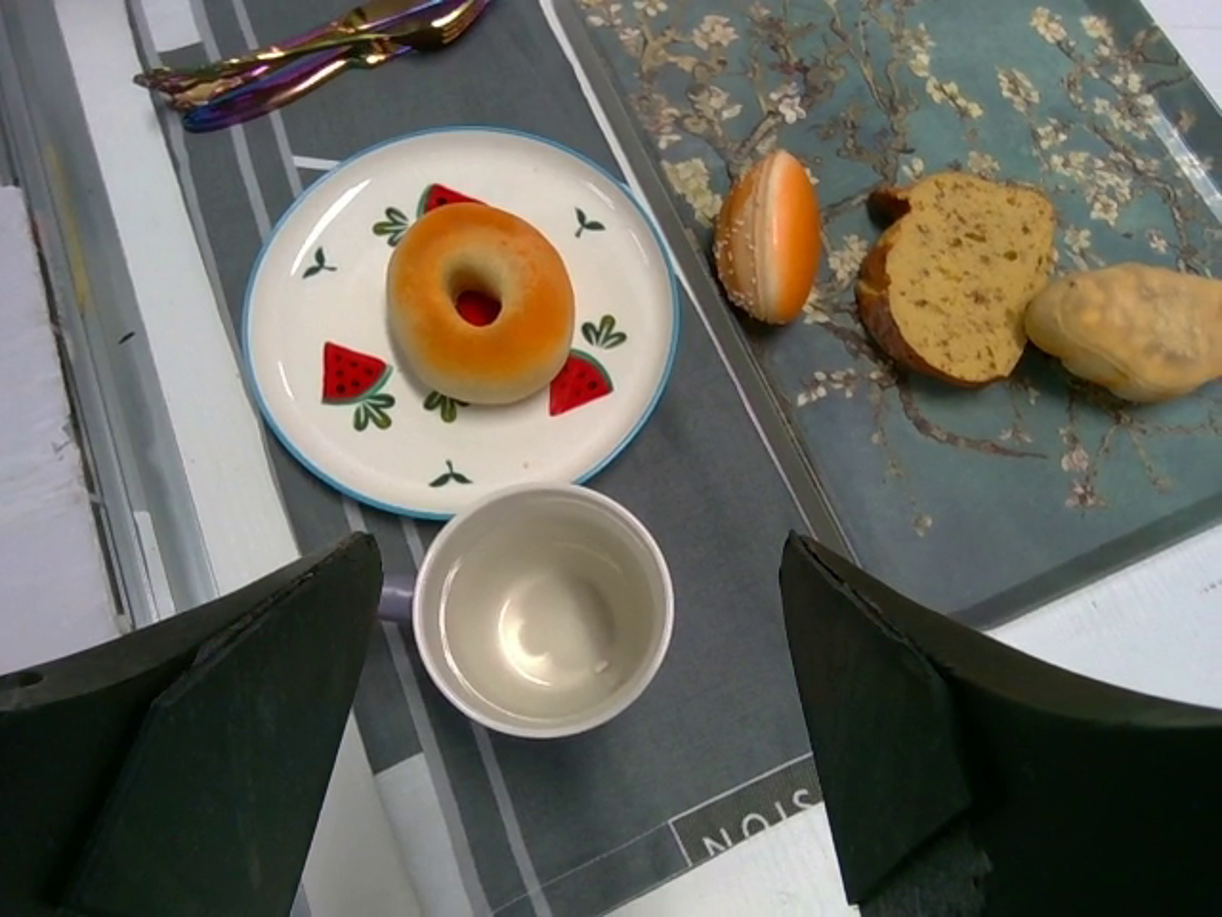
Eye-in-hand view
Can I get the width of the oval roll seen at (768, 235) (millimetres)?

48 millimetres, roughly.

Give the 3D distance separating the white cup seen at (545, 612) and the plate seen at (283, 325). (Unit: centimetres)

About 18.7 centimetres, straight-line.

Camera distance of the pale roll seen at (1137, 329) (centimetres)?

About 33.0 centimetres.

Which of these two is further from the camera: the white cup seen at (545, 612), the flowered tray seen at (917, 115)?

The flowered tray is farther.

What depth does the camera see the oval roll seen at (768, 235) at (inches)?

About 13.1 inches.

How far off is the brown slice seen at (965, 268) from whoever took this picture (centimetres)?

I'd estimate 35.9 centimetres.

